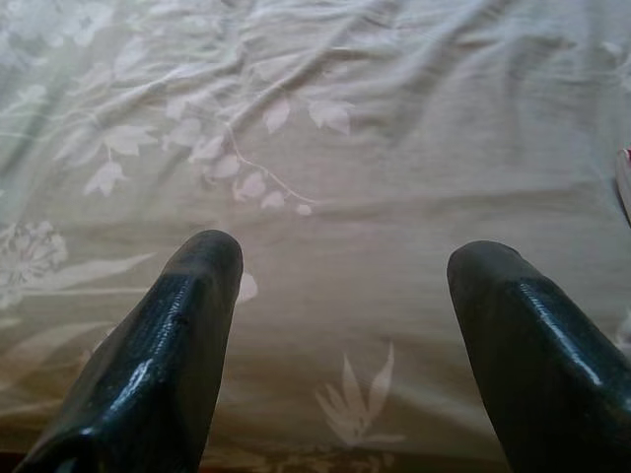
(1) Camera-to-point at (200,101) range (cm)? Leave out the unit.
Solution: 32.4
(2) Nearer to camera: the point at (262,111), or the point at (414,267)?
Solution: point at (414,267)
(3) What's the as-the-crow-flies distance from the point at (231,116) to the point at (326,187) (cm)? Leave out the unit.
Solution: 10.3
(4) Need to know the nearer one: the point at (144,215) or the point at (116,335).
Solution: point at (116,335)
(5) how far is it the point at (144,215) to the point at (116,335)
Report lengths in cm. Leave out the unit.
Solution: 23.4
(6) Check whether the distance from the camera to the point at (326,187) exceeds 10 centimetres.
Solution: Yes
